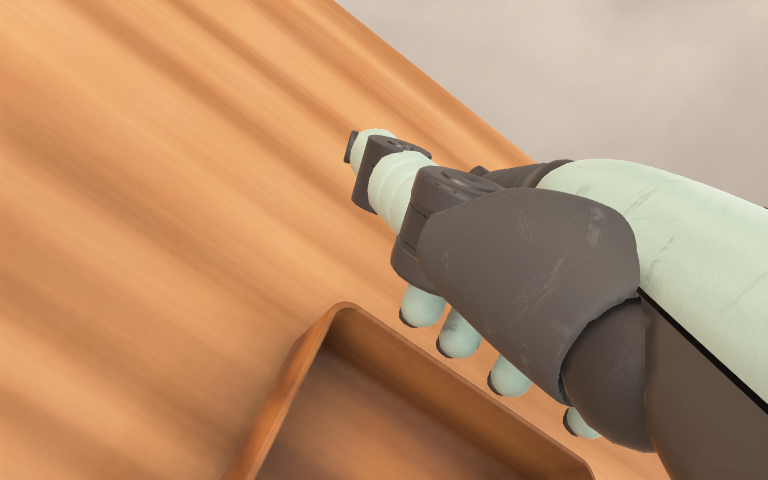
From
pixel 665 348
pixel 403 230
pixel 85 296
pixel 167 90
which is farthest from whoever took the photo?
pixel 167 90

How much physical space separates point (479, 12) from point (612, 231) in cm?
106.4

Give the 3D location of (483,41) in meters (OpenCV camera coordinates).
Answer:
(0.193, -0.386, 1.077)

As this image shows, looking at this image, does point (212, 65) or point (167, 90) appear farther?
point (212, 65)

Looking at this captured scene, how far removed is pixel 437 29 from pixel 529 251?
3.581ft

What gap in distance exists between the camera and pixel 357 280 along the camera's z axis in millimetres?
281

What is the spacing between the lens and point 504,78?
43.80 inches

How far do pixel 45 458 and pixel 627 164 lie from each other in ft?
0.614

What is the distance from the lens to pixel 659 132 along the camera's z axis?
108.8cm

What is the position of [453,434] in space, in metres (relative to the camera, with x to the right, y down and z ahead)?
(0.032, 0.089, 0.254)

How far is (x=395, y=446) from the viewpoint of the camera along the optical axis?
0.779ft

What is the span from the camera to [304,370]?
0.627ft

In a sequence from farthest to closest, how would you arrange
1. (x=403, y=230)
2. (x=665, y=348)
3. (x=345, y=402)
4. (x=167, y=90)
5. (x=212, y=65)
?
(x=212, y=65)
(x=167, y=90)
(x=345, y=402)
(x=403, y=230)
(x=665, y=348)

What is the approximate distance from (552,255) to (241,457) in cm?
14.4

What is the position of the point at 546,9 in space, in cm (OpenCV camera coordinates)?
(29.5, -41.8, 100.5)

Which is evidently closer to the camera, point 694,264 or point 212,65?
point 694,264

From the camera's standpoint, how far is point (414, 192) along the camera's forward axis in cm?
10.8

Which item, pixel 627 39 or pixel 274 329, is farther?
pixel 627 39

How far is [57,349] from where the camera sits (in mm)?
192

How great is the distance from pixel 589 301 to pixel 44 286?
0.645 ft

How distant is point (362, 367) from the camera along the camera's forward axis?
0.794 feet

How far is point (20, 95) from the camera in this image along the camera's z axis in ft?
0.770

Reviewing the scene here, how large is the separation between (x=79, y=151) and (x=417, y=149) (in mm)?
168
